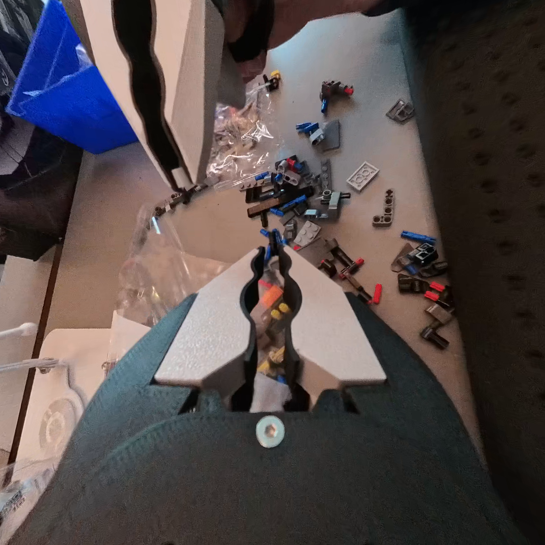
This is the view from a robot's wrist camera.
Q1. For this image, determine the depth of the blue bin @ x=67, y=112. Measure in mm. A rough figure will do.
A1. 300 mm.

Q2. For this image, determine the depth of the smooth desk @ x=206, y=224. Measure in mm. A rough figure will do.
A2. 267 mm.

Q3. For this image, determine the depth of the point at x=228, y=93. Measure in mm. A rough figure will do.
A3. 119 mm.

